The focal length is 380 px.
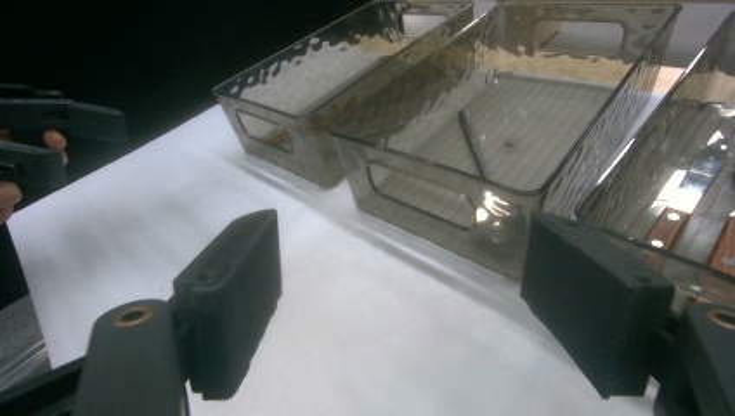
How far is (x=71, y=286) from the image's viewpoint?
32.3 centimetres

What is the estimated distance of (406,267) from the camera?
26.3 centimetres

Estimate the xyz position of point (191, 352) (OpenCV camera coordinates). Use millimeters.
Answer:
(-31, 25, 65)

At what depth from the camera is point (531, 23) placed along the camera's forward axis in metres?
0.38

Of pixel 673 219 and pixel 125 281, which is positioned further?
pixel 125 281

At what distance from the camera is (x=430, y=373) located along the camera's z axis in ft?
0.68

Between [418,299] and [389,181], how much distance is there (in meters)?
0.12

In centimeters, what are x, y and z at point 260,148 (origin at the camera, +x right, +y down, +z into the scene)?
(-10.9, -6.2, 38.8)

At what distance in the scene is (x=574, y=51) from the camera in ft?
1.22

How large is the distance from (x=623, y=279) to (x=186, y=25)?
661 millimetres

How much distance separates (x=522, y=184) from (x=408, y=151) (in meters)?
0.11

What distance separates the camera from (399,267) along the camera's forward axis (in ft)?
0.87

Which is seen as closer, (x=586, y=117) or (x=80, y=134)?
(x=80, y=134)

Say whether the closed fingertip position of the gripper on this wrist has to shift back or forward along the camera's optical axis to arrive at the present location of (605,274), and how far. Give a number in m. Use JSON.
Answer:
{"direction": "back", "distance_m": 0.043}

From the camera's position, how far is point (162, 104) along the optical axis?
0.58 meters

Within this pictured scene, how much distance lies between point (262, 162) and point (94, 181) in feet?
0.73

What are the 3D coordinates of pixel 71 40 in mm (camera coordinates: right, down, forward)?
(-389, -221, 493)

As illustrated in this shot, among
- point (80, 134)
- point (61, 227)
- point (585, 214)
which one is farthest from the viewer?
point (61, 227)

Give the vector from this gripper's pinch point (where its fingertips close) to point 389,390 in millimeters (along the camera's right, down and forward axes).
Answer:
(3, 93, 92)

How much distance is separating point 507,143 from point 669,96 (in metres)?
0.13

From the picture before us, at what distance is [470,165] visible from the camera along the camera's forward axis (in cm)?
32.5

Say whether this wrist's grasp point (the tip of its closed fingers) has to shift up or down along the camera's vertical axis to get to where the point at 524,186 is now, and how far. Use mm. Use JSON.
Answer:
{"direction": "up", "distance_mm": 23}

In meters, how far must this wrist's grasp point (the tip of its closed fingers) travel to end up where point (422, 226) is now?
0.15

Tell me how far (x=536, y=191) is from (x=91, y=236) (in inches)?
15.96

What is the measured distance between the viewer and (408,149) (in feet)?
1.16

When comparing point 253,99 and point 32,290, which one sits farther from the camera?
point 253,99

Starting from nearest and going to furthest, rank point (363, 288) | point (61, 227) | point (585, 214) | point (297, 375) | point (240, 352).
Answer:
1. point (240, 352)
2. point (585, 214)
3. point (297, 375)
4. point (363, 288)
5. point (61, 227)
